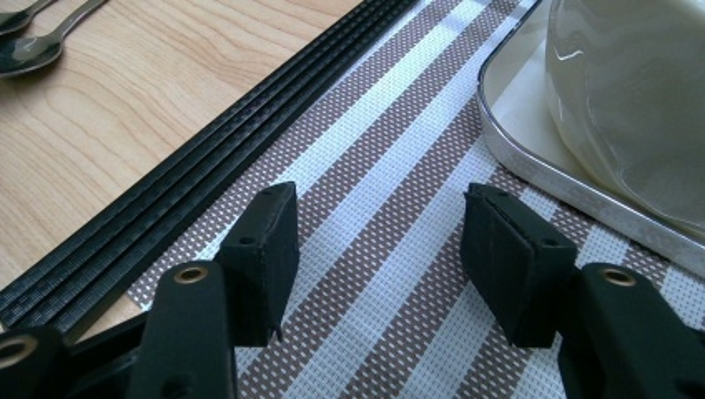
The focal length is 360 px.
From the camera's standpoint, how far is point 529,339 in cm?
7.2

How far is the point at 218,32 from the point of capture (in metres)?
0.161

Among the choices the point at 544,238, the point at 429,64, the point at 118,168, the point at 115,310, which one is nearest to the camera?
the point at 544,238

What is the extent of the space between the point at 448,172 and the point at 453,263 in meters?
0.033

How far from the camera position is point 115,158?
0.126m

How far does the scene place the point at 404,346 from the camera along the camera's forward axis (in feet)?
0.314

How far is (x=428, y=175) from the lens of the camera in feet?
0.403

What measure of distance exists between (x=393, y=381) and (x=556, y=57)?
95 mm

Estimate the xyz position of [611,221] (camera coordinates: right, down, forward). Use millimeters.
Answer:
(78, 7, 108)

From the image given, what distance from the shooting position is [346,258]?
4.25 inches

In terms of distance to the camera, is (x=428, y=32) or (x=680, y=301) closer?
(x=680, y=301)

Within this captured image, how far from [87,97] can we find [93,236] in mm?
67

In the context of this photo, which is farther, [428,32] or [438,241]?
[428,32]

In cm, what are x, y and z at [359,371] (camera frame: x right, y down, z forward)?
(0.2, 4.4, 9.3)

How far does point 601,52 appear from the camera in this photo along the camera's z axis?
0.255 feet

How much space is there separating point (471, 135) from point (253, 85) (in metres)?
0.087

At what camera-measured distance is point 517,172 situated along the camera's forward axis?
119 mm
